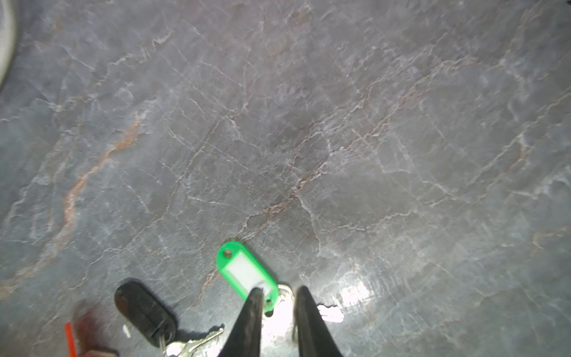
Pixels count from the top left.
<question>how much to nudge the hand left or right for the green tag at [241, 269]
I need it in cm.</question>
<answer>The lateral move that lines the hand up with the green tag at [241, 269] is 2.6 centimeters left.</answer>
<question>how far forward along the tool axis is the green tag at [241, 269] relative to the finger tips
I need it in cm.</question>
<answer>Counting only the direction the gripper points, the green tag at [241, 269] is ahead of the jaw tips by 2.8 centimeters.</answer>
